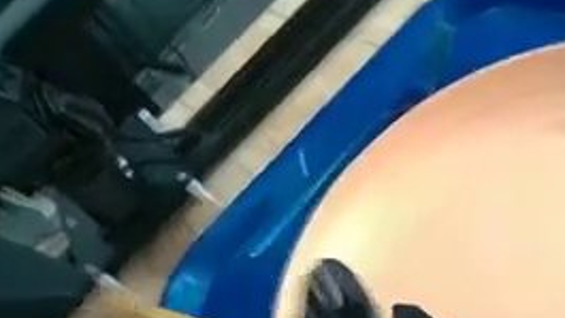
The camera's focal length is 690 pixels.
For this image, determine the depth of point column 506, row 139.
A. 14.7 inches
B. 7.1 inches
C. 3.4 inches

A

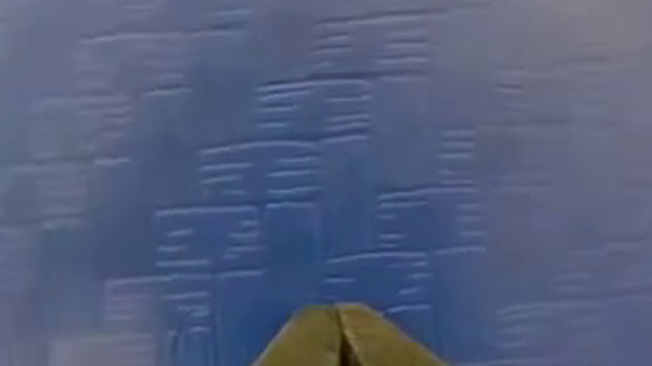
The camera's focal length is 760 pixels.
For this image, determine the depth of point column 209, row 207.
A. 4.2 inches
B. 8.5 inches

A

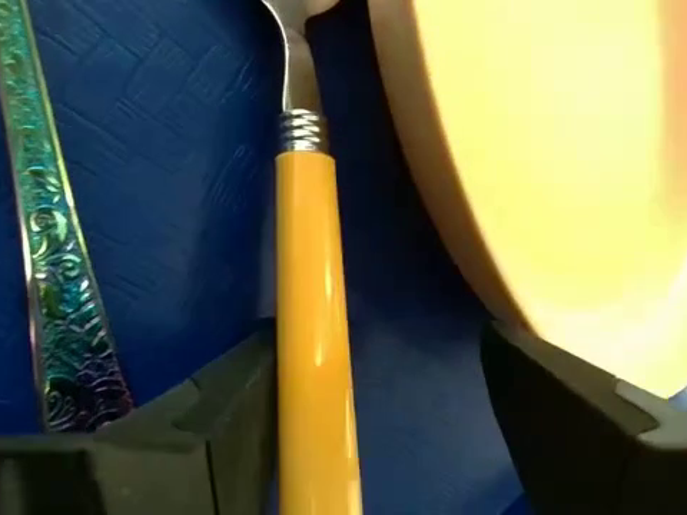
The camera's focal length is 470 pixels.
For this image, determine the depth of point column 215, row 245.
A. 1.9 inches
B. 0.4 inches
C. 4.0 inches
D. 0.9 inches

C

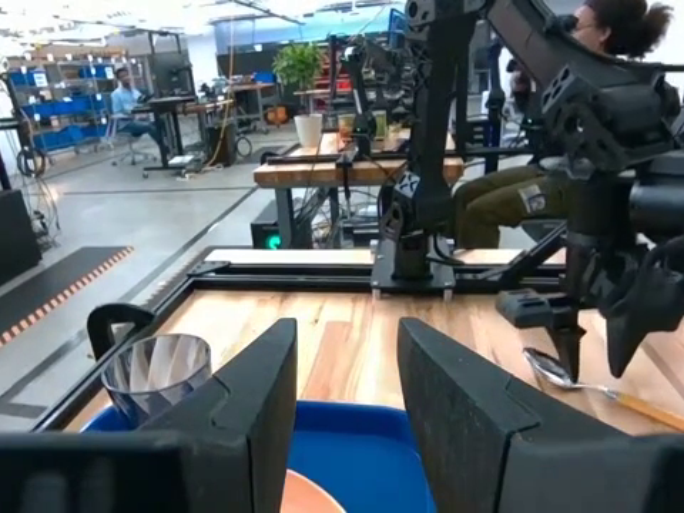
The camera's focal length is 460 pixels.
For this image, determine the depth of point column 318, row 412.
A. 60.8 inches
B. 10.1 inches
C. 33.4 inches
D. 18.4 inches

D

